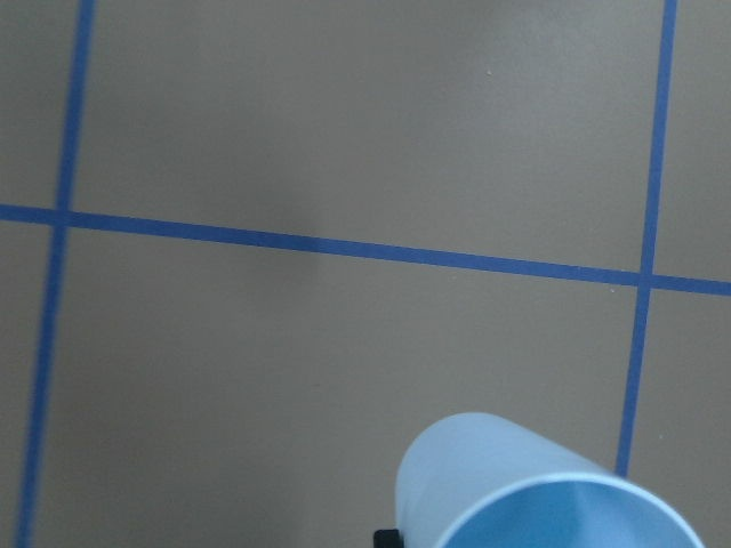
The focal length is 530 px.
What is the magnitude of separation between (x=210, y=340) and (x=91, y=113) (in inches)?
5.60

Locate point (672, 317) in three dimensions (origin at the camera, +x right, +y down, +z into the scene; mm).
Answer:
(195, 27, 336)

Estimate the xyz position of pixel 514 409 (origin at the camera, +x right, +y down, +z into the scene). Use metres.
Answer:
(0.091, 0.082, 0.325)

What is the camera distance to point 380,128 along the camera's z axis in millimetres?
311

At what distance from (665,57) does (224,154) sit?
278 millimetres

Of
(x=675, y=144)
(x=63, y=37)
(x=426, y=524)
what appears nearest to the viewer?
(x=426, y=524)

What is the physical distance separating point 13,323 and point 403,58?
10.48 inches

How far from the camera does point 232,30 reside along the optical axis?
301 mm

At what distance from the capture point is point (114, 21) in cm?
29.3

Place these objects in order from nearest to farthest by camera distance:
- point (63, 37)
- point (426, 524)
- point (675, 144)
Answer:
point (426, 524)
point (63, 37)
point (675, 144)

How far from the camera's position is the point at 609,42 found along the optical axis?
32.6 cm

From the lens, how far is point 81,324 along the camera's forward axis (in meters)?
0.29

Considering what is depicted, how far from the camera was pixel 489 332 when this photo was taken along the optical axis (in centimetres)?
32.2

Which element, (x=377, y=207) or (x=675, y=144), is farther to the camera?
(x=675, y=144)

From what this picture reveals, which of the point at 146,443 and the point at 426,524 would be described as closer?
the point at 426,524

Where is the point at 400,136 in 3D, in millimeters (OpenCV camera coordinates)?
(21, -83, 313)

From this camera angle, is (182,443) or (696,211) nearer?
(182,443)

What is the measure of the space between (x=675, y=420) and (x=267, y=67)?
1.092ft

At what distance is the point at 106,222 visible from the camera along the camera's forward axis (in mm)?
295

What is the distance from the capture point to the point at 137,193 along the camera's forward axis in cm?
29.7

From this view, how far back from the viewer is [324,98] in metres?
0.31

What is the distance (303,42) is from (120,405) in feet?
0.76

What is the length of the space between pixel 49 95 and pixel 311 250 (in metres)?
0.17
